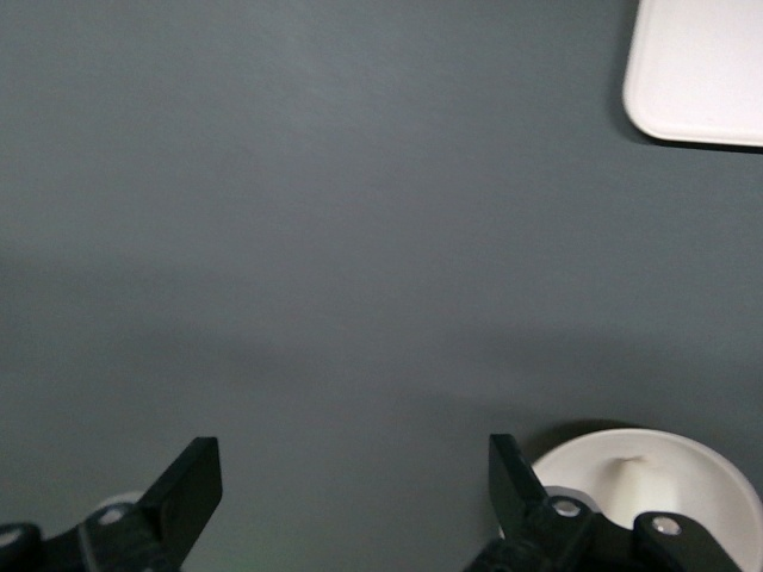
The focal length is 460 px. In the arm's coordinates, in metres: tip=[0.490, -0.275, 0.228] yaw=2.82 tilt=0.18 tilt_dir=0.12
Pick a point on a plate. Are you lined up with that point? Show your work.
Plate: at (715, 460)
Spot straight below the gripper: (419, 317)
Error right in the picture ~ 0.234 m
Error up in the picture ~ -0.107 m
Picture right, in the arm's axes = (cos(yaw), sin(yaw)) = (cos(2.82), sin(2.82)) = (-0.949, 0.316)
Picture up, in the arm's axes = (-sin(yaw), cos(yaw)) = (-0.316, -0.949)
Move = error right * picture right + error up * picture up = 0.234 * (-0.949, 0.316) + (-0.107) * (-0.316, -0.949) = (-0.188, 0.175) m
New position = tip + move = (0.490, -0.275) + (-0.188, 0.175) = (0.302, -0.100) m
Distance to move = sqrt((-0.188)**2 + 0.175**2) = 0.257 m
Lined up (within 0.02 m)? 0.257 >= 0.02, so no
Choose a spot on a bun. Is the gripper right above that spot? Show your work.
Bun: at (631, 474)
Spot straight below the gripper: (419, 317)
Error right in the picture ~ 0.178 m
Error up in the picture ~ -0.132 m
Picture right, in the arm's axes = (cos(yaw), sin(yaw)) = (cos(2.82), sin(2.82)) = (-0.949, 0.316)
Picture up, in the arm's axes = (-sin(yaw), cos(yaw)) = (-0.316, -0.949)
Move = error right * picture right + error up * picture up = 0.178 * (-0.949, 0.316) + (-0.132) * (-0.316, -0.949) = (-0.127, 0.182) m
New position = tip + move = (0.490, -0.275) + (-0.127, 0.182) = (0.363, -0.093) m
Distance to move = sqrt((-0.127)**2 + 0.182**2) = 0.222 m
Lined up (within 0.02 m)? 0.222 >= 0.02, so no
